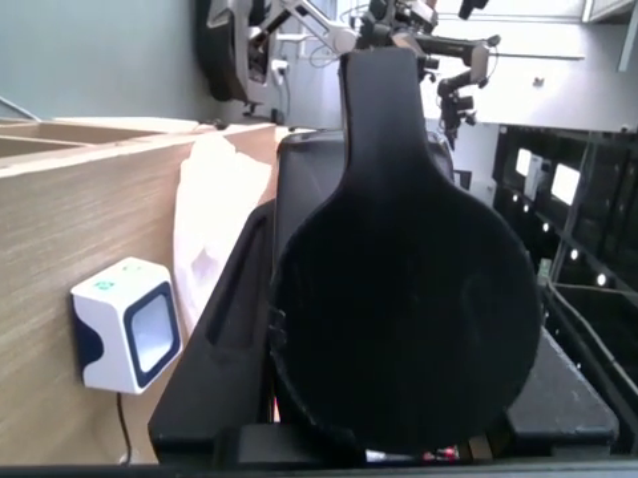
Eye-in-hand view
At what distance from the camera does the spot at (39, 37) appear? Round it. 45 in
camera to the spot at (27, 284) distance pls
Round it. 14 in
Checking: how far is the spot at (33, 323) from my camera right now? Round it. 15 in
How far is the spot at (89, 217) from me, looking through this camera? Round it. 16 in
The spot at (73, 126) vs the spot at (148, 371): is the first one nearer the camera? no
